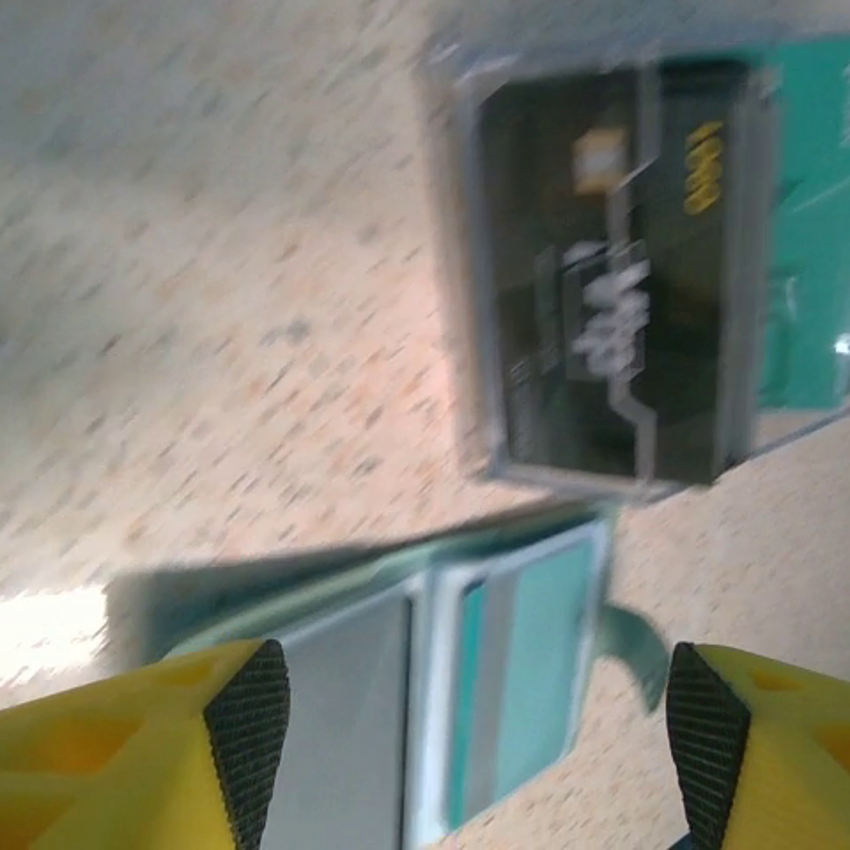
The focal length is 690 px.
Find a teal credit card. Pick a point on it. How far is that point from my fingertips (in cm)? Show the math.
Where the fingertips would meet: pixel (476, 677), depth ≈ 9.3 cm
Teal credit card: pixel (834, 75), depth ≈ 15.2 cm
Forward = object depth - fingertip depth = 15.2 - 9.3 = 5.9 cm
Right of the fingertips ≈ 8.1 cm
Down from the fingertips ≈ -11.2 cm
Straight-line distance = sqrt(forward^2 + right^2 + down^2) = sqrt(5.9^2 + 8.1^2 + (-11.2)^2) = 15.0 cm
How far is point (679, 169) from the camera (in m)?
0.134
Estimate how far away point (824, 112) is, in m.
0.156
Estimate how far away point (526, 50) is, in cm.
16.5
